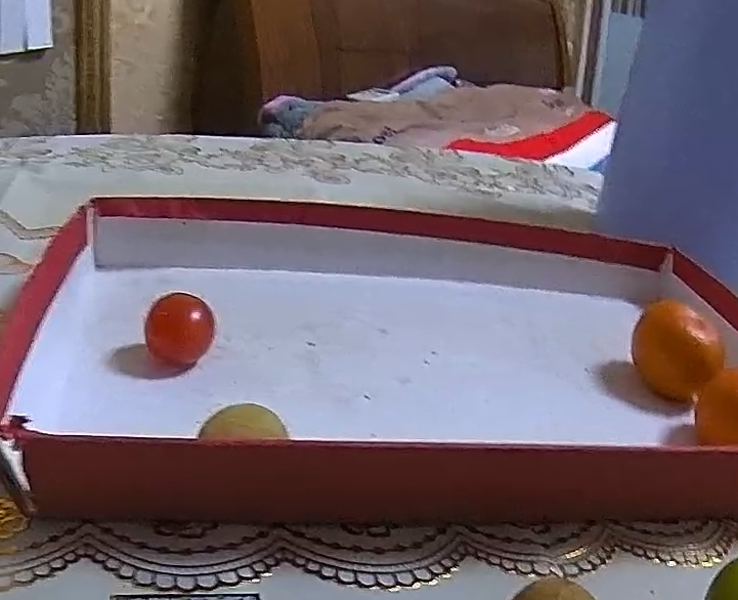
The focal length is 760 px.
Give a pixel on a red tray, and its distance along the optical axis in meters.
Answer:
[443, 474], 0.199 meters

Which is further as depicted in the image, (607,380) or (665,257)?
(665,257)

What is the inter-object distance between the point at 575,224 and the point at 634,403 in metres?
0.274

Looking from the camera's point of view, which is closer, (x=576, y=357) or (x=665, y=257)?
(x=576, y=357)

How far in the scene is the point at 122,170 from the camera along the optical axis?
522 mm

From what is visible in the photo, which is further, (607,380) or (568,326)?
(568,326)

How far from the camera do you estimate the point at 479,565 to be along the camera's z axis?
0.204 meters

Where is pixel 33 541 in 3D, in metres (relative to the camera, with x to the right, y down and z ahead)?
(-0.088, 0.062, 0.181)

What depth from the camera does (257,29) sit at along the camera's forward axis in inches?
47.09

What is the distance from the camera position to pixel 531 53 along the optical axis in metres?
2.351

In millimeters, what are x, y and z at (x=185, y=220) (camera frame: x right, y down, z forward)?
(-83, -38, 349)

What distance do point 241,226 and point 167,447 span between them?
194mm

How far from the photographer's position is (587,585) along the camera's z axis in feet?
0.669

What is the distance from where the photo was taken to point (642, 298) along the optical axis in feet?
1.362

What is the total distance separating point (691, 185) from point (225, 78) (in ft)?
3.053

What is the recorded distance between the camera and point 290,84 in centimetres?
127.9

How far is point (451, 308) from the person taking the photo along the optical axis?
35.7 cm
